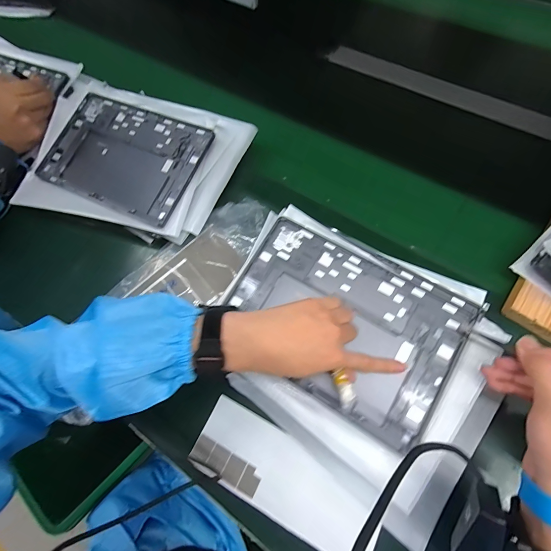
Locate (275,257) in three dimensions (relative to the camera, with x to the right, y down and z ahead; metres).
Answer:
(0.000, -0.024, 0.390)

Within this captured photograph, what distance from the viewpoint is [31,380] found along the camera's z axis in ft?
0.909

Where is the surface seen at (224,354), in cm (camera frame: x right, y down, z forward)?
(-4.4, 7.0, 27.8)

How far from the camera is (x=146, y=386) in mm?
278

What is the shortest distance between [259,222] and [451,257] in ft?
0.904

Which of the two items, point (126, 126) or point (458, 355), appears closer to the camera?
point (458, 355)

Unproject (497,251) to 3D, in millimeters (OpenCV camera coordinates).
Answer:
(314, -34, 429)

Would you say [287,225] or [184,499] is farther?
[184,499]

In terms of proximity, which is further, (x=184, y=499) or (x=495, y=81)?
(x=495, y=81)

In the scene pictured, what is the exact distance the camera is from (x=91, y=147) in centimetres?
50.5

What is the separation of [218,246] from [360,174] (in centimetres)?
26.8

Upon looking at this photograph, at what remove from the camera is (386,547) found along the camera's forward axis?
0.324 m

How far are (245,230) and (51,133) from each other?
367mm

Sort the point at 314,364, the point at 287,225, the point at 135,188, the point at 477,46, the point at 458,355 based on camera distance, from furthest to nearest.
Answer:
the point at 477,46
the point at 135,188
the point at 287,225
the point at 458,355
the point at 314,364

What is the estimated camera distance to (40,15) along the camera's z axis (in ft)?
2.348

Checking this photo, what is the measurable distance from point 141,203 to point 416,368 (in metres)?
0.420

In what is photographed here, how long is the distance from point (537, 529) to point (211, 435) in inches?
12.27

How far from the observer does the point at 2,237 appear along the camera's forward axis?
0.502 m

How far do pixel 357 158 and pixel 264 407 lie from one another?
422 millimetres

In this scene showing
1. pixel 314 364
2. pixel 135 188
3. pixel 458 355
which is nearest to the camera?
pixel 314 364

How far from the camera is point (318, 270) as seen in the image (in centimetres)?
37.9

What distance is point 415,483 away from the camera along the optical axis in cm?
30.5

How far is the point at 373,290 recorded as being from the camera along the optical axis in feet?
1.190
